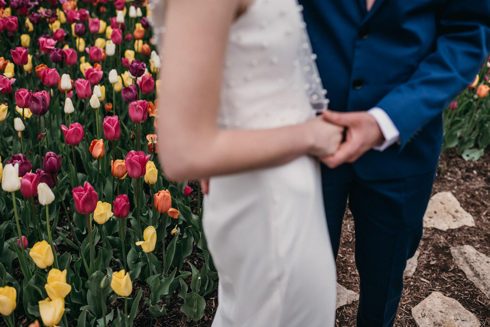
checking depth order, the limestone rock at (446, 213) or the red tulip at (85, 198) nearer the camera? The red tulip
teleop here, will the red tulip at (85, 198) fit between the pads at 0.023m open? Answer yes or no. No
